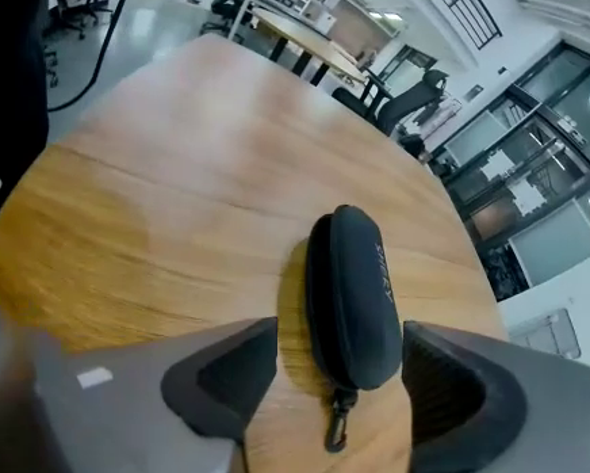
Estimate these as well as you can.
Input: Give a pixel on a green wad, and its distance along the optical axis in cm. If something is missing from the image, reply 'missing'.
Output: missing
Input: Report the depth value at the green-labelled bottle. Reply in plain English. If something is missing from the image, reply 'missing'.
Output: missing
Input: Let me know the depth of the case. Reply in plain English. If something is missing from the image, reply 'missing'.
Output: Estimated at 13.6 centimeters.
